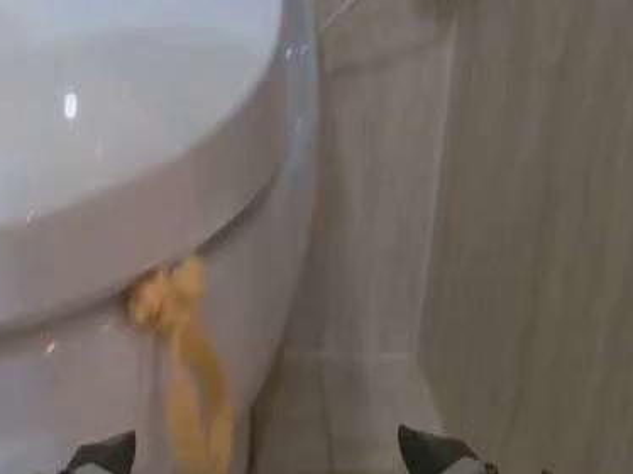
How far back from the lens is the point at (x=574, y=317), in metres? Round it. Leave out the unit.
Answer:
0.60
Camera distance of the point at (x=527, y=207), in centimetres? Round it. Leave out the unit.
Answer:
71
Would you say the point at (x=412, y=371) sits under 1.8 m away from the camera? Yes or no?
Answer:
Yes
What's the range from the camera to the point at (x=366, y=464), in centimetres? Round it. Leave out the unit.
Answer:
80
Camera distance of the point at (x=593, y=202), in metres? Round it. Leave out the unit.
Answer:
0.58
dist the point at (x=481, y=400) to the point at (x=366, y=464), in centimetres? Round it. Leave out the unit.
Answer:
18
